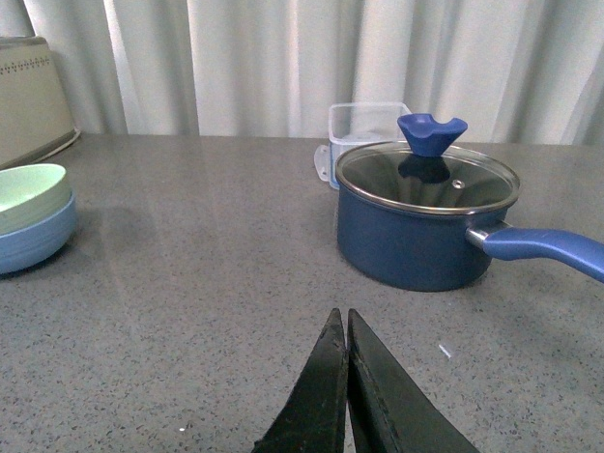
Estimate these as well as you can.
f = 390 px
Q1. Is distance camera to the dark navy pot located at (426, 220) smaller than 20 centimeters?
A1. no

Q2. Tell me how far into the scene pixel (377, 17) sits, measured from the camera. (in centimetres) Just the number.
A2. 64

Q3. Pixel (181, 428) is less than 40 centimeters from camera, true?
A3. yes

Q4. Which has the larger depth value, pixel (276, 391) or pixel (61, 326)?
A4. pixel (61, 326)

